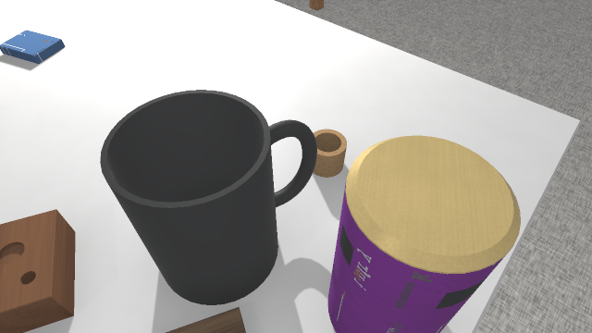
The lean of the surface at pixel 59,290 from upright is 0 deg.
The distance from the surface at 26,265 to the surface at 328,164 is 0.21 meters.
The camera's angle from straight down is 42 deg.
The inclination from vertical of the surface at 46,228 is 90 deg.
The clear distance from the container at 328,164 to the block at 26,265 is 0.18 meters.
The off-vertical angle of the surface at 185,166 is 0 deg.
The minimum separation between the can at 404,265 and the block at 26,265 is 0.16 meters.
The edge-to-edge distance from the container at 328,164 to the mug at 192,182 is 0.03 meters.
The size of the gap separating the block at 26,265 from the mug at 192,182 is 0.05 meters.
